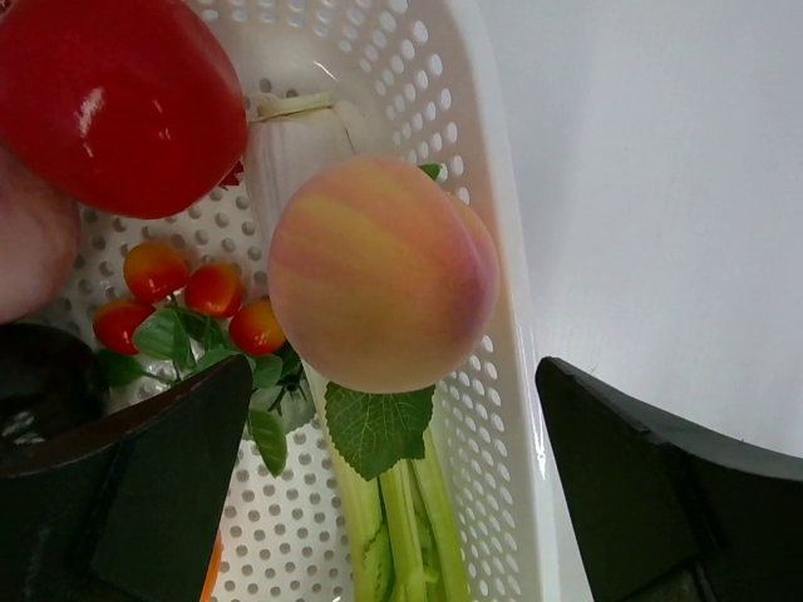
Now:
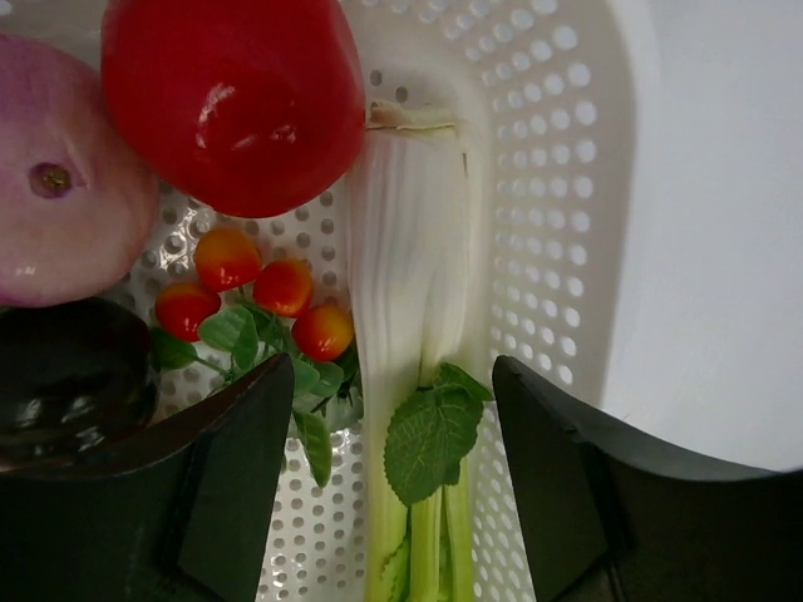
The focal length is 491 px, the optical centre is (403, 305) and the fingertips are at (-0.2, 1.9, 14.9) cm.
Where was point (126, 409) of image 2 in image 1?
[66, 419]
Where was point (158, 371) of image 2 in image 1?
[105, 389]
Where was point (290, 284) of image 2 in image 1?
[217, 284]
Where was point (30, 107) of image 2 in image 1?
out of view
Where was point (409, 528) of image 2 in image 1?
[384, 512]
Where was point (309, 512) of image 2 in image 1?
[288, 517]
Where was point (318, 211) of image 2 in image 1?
[236, 215]
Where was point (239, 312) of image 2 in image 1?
[165, 316]
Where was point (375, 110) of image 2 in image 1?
[258, 106]
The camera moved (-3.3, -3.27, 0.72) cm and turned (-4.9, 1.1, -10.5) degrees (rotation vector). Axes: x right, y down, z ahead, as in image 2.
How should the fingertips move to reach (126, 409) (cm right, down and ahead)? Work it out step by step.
In image 1: (66, 419)
Lens distortion: small
With the camera's turn undone = (66, 419) rotated by (4.9, -1.1, 10.5) degrees = (44, 313)
Shift in y = 313 - 409 = -96 px
Pixels from centre = 313 - 305 = 8 px
Depth = (focal length * move down - pixels from centre * move ahead) / shift = (491 * (-3.27) - 8 * 0.72) / (-96) = (-1605.57 - 5.76) / (-96) = -1611.33 / (-96) = 16.8 cm
Right of the camera ≈ -9.6 cm
Down from the camera ≈ 3.6 cm
From the fingertips = (right, down, depth) - fingertips = (-9.6, 3.6, 16.8) - (-0.2, 1.9, 14.9) = (-9.4, 1.7, 1.9) cm
Between the fingers? no
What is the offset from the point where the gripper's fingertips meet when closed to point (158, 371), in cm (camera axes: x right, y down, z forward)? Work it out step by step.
In image 1: (105, 389)
Lens distortion: small
With the camera's turn undone = (105, 389) rotated by (4.9, -1.1, 10.5) degrees = (87, 291)
Shift in y = 291 - 371 = -80 px
Pixels from centre = 291 - 305 = -14 px
Depth = (focal length * move down - pixels from centre * move ahead) / shift = (491 * (-3.27) - (-14) * 0.72) / (-80) = (-1605.57 - (-10.08)) / (-80) = -1595.49 / (-80) = 19.9 cm
Right of the camera = (x - centre x) * depth / focal length = (158 - 403) * 19.9 / 491 = -9.9 cm
Down from the camera = (y - centre y) * depth / focal length = (371 - 305) * 19.9 / 491 = 2.7 cm
From the fingertips = (right, down, depth) - fingertips = (-9.9, 2.7, 19.9) - (-0.2, 1.9, 14.9) = (-9.7, 0.8, 5.0) cm
Between the fingers? no
